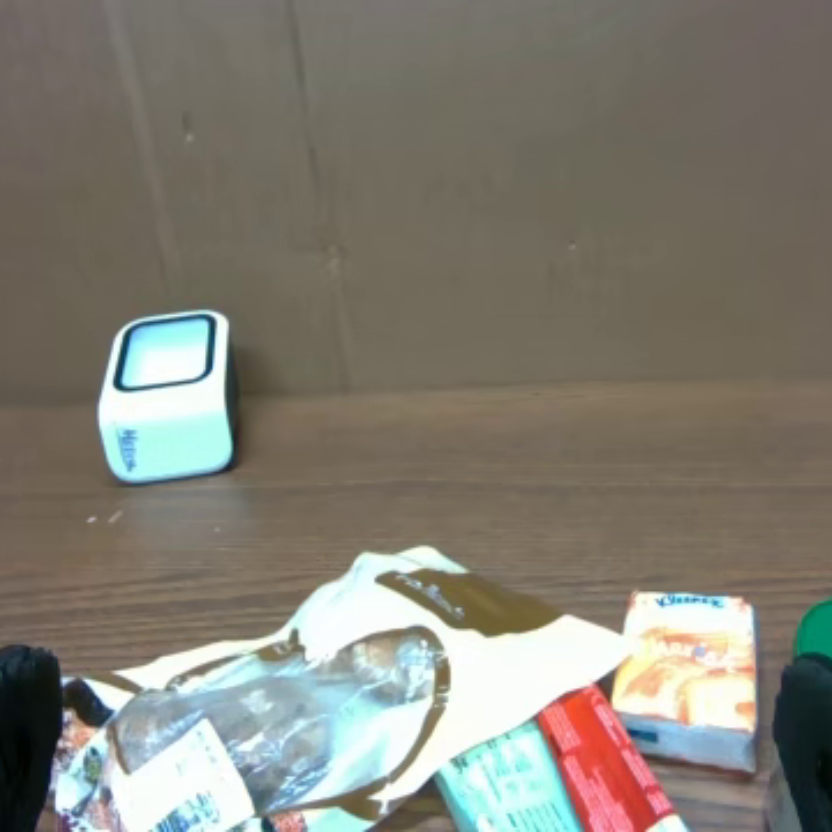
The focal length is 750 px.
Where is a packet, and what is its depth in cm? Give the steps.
Position in the image: (687, 673)
Edge pixels: (616, 677), (754, 684)
Span in the image = sqrt((754 - 616)**2 + (684 - 677)**2) = 138 px
Actual span ~ 5.2 cm
Depth = focal length * actual span / span in the image = 750 * 5.2 / 138 = 28.3 cm
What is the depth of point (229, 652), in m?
0.363
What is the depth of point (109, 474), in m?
0.556
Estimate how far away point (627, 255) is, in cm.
57.3
